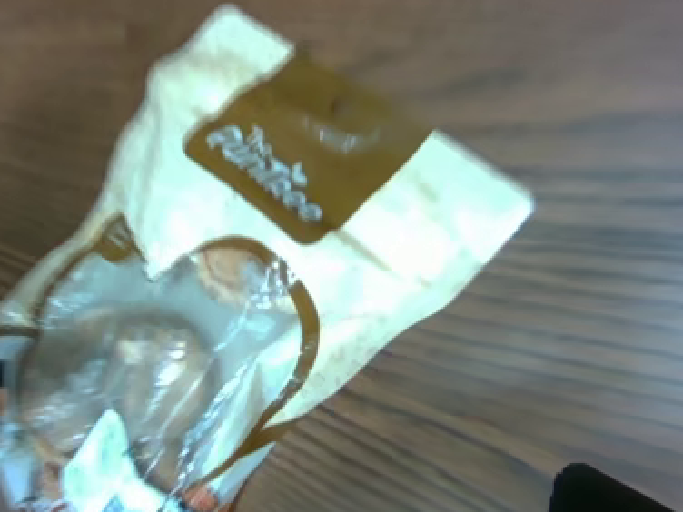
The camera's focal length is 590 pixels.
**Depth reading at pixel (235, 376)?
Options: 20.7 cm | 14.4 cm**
20.7 cm

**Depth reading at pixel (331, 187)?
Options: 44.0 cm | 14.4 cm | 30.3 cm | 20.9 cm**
20.9 cm

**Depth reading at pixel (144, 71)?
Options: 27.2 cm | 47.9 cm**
27.2 cm

